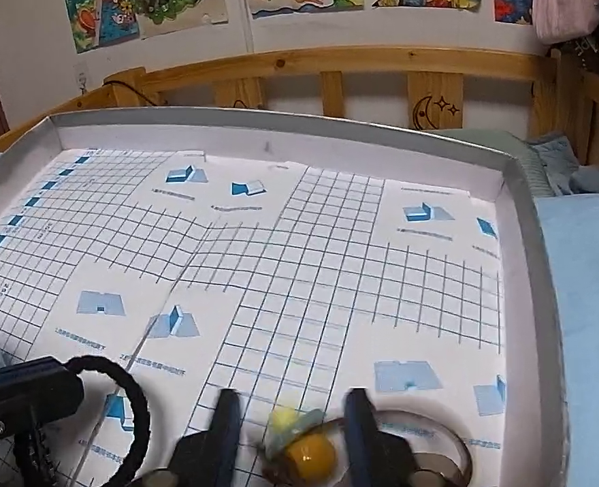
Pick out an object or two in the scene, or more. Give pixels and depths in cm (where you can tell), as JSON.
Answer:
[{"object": "brown bangle", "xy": [448, 441]}, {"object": "wooden bed rail", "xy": [352, 60], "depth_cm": 82.5}, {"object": "yellow bead ornament", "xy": [312, 455]}]

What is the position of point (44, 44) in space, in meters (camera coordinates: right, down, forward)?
(-0.771, -0.644, 1.017)

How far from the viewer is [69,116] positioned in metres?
0.290

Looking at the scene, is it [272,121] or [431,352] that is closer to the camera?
[431,352]

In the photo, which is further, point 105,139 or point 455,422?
point 105,139

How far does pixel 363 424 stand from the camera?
0.091 m

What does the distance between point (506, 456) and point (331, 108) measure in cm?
86.3

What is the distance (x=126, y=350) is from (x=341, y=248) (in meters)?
0.112

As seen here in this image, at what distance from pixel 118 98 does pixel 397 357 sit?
102.0cm

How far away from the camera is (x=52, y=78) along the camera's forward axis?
1.078m

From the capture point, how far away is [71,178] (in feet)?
0.880

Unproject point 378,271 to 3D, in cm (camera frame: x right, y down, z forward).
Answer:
(3.7, 1.3, 19.3)

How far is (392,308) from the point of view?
17.7cm

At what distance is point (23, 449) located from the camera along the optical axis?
0.386ft

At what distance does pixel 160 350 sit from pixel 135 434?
0.136 ft

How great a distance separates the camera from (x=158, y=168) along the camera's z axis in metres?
0.262

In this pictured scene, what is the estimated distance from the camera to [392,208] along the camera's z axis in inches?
8.89
